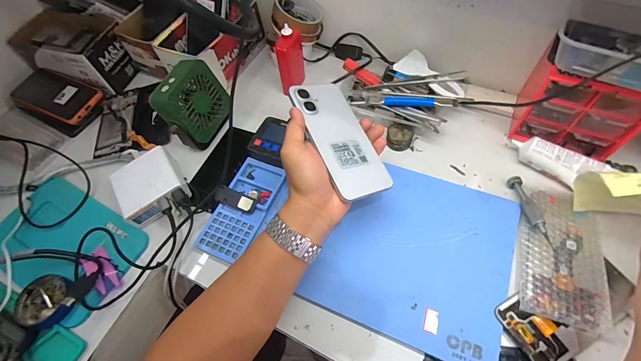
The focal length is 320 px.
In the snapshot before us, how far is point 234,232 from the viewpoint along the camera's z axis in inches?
16.69

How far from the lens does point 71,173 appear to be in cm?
50.2

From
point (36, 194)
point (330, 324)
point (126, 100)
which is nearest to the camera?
point (330, 324)

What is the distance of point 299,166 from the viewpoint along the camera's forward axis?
1.056 feet

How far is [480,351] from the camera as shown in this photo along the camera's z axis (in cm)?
33.7

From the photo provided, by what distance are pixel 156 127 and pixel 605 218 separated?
0.671 m

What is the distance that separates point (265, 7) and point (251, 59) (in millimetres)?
96

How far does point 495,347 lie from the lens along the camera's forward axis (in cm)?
33.8

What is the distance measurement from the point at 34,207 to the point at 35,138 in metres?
0.232

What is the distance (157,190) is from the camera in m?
0.428

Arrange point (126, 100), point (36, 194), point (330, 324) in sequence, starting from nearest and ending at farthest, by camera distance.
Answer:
point (330, 324), point (36, 194), point (126, 100)

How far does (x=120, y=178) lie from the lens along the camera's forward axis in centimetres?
45.0

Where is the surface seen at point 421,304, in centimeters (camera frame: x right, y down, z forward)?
(11.7, 14.2, 36.5)

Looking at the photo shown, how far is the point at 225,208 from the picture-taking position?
440mm

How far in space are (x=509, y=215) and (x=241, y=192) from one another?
361mm

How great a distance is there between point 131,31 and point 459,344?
71.2 cm

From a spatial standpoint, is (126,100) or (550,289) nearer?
(550,289)

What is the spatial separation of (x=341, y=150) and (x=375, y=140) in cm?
5.3

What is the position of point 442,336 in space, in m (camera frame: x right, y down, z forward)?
(0.134, 0.171, 0.347)

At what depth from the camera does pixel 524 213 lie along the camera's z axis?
407mm

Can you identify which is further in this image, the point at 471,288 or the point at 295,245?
the point at 471,288

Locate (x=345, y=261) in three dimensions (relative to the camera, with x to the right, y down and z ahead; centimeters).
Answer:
(3.1, 9.8, 38.5)

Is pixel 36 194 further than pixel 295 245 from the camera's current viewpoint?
Yes
